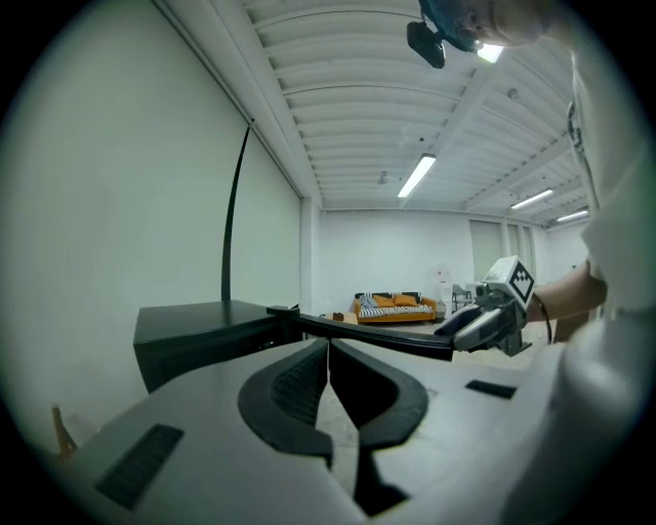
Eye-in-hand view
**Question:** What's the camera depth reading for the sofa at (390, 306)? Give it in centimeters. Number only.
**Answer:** 325

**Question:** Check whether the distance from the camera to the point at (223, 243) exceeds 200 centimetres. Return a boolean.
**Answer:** False

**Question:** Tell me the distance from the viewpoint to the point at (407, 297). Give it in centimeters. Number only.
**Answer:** 335

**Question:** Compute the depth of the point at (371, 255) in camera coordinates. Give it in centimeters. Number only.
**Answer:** 378

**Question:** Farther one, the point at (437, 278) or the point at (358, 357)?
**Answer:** point at (437, 278)

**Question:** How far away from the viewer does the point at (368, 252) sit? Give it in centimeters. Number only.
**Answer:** 379

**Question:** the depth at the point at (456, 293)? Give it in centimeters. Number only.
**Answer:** 321

